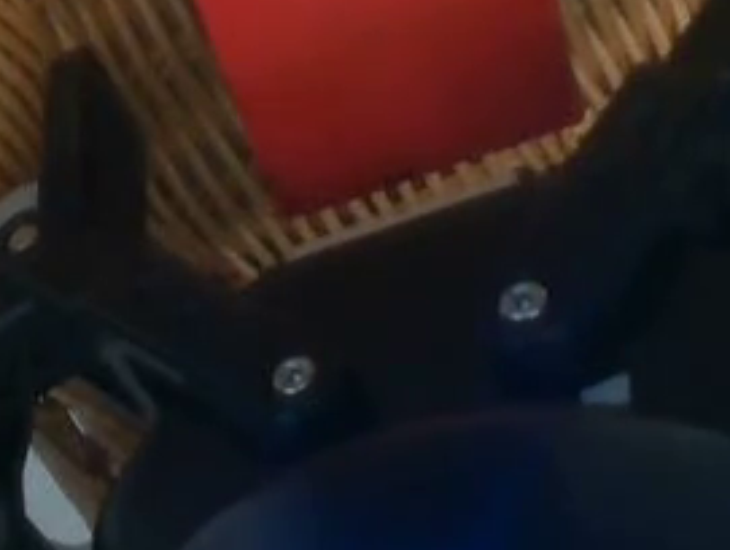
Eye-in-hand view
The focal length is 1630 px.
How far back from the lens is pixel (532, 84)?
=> Pixel (532, 84) sits about 23.2 cm away.
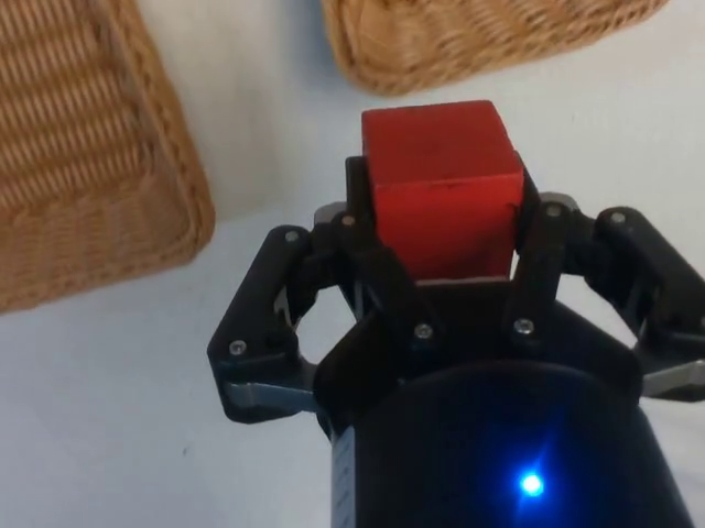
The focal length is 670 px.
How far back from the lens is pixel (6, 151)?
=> Pixel (6, 151) sits about 40.4 cm away.
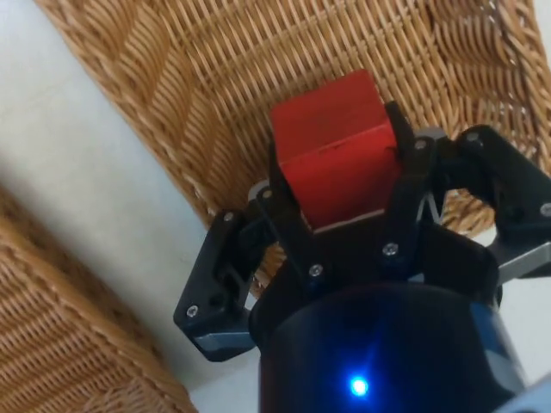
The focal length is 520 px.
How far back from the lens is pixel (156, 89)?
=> Pixel (156, 89) sits about 25.2 cm away.
